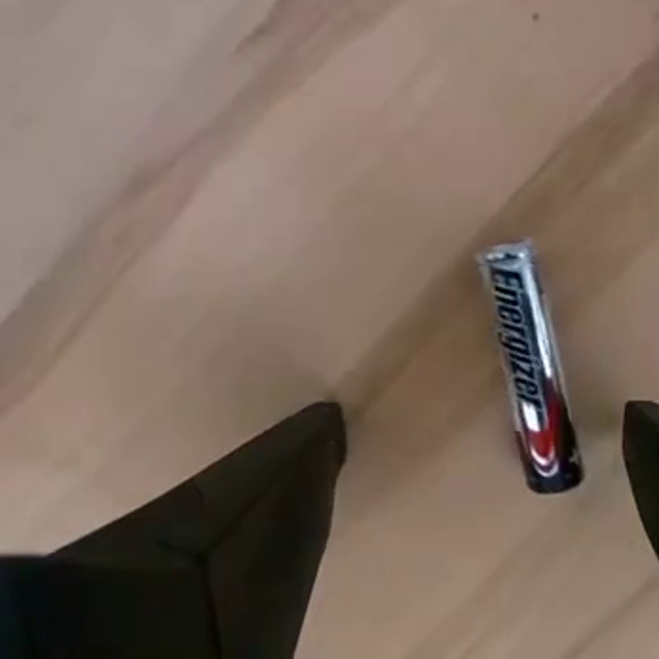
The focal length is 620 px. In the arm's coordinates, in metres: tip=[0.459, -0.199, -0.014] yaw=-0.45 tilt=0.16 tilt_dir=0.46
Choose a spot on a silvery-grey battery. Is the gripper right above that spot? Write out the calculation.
Silvery-grey battery: at (549, 449)
Spot straight below the gripper: (477, 430)
Offset right in the picture ≈ 0.007 m
Offset up in the picture ≈ 0.007 m (measured parallel to the ground, though from here the point appears below the landing spot)
Picture right, in the arm's axes = (cos(yaw), sin(yaw)) = (cos(-0.45), sin(-0.45)) = (0.900, -0.435)
Picture up, in the arm's axes = (-sin(yaw), cos(yaw)) = (0.435, 0.900)
Move = offset right × picture right + offset up × picture up = 0.007 × (0.900, -0.435) + 0.007 × (0.435, 0.900) = (0.009, 0.003) m
Goal = tip + move = (0.459, -0.199) + (0.009, 0.003) = (0.468, -0.196) m
Distance to move = √(0.009² + 0.003²) = 0.009 m
Lined up (within 0.02 m)? 0.009 < 0.02, so yes
